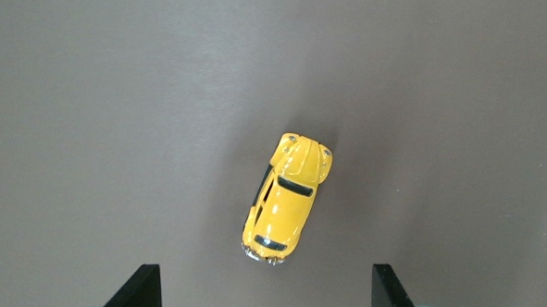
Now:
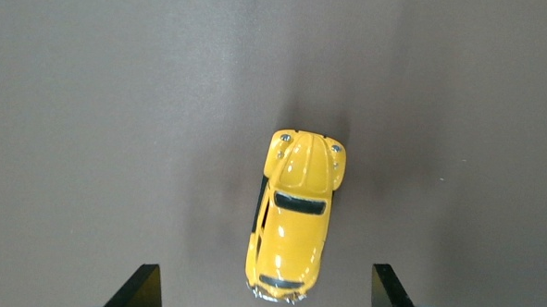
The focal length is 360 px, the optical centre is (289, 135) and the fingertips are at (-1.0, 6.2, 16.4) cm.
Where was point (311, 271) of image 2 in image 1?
[292, 241]
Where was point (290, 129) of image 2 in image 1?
[295, 133]
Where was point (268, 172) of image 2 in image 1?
[275, 161]
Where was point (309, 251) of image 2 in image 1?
[294, 225]
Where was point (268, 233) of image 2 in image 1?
[269, 204]
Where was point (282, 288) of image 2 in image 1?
[269, 249]
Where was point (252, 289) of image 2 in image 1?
[244, 249]
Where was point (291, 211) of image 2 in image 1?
[288, 191]
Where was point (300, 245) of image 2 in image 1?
[289, 218]
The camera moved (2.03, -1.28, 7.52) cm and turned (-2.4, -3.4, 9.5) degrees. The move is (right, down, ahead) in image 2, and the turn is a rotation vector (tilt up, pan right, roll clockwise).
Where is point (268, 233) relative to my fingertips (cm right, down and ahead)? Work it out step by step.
In image 1: (269, 204)
Lens distortion: small
Without the rotation = (269, 204) rotated by (2.4, 3.4, -9.5) degrees = (301, 189)
Shift in y = 189 - 233 = -44 px
Pixels from centre = 189 - 135 = 54 px
Depth = (focal length * move down - pixels from centre * move ahead) / shift = (360 * (-1.28) - 54 * 7.52) / (-44) = (-460.8 - 406.08) / (-44) = -866.88 / (-44) = 19.7 cm
Right of the camera = (x - centre x) * depth / focal length = (268 - 289) * 19.7 / 360 = -1.1 cm
Down from the camera = (y - centre y) * depth / focal length = (233 - 135) * 19.7 / 360 = 5.4 cm
From the fingertips = (right, down, depth) - fingertips = (-1.1, 5.4, 19.7) - (-1.0, 6.2, 16.4) = (-0.1, -0.8, 3.3) cm
Between the fingers? no
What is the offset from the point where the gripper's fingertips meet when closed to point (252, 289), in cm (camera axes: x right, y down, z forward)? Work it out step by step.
In image 1: (244, 249)
Lens distortion: small
Without the rotation = (244, 249) rotated by (2.4, 3.4, -9.5) degrees = (284, 236)
Shift in y = 236 - 289 = -53 px
Pixels from centre = 236 - 135 = 101 px
Depth = (focal length * move down - pixels from centre * move ahead) / shift = (360 * (-1.28) - 101 * 7.52) / (-53) = (-460.8 - 759.52) / (-53) = -1220.32 / (-53) = 23.0 cm
Right of the camera ≈ -2.4 cm
Down from the camera ≈ 10.0 cm
From the fingertips = (right, down, depth) - fingertips = (-2.4, 10.0, 23.0) - (-1.0, 6.2, 16.4) = (-1.4, 3.8, 6.6) cm
Between the fingers? no
